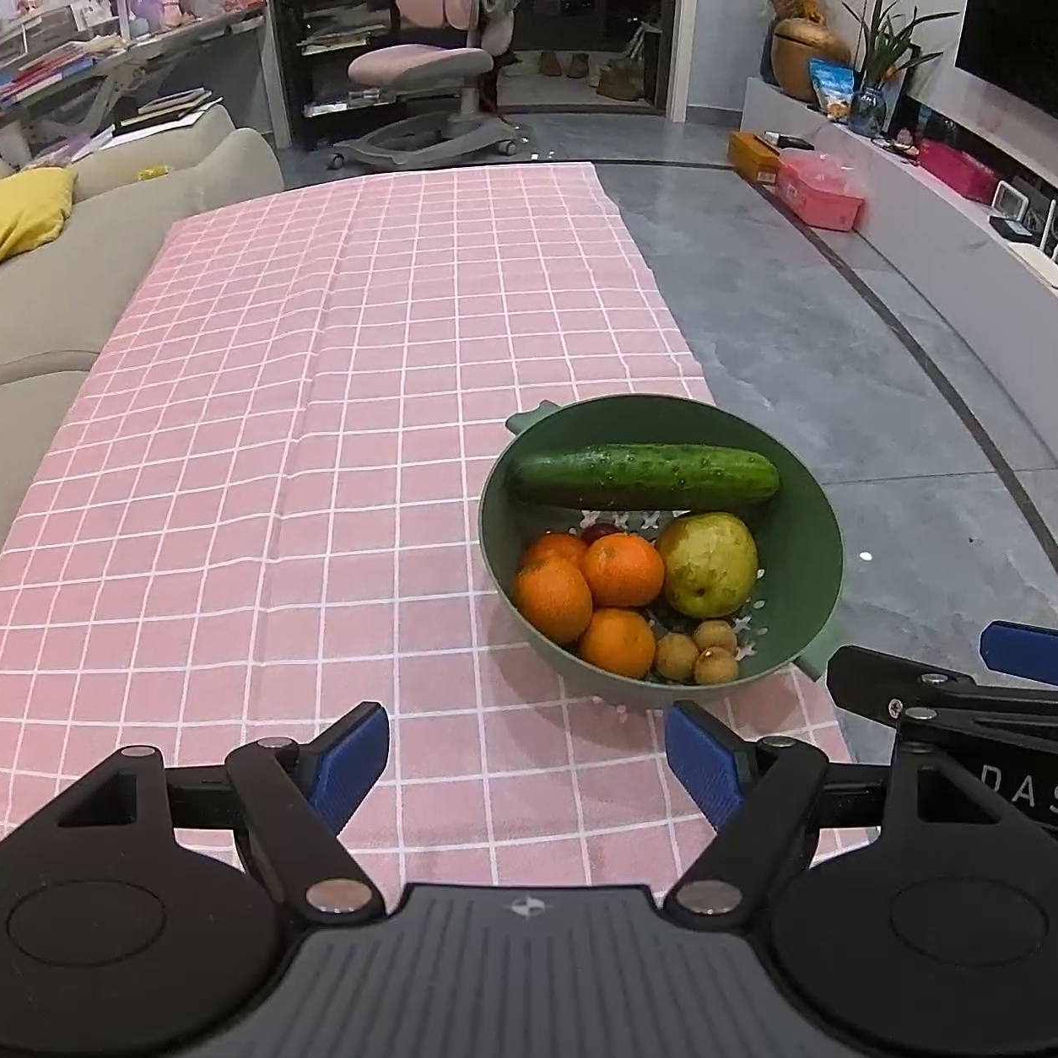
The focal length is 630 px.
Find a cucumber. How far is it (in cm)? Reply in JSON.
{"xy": [600, 477], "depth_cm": 33.8}
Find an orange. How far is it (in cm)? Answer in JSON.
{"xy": [618, 638], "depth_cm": 33.2}
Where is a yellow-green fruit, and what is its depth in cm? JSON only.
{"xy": [708, 553], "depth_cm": 33.7}
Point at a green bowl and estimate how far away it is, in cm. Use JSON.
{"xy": [797, 535], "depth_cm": 35.3}
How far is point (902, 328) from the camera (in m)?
1.311
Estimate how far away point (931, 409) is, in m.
1.135
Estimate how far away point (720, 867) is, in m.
0.065
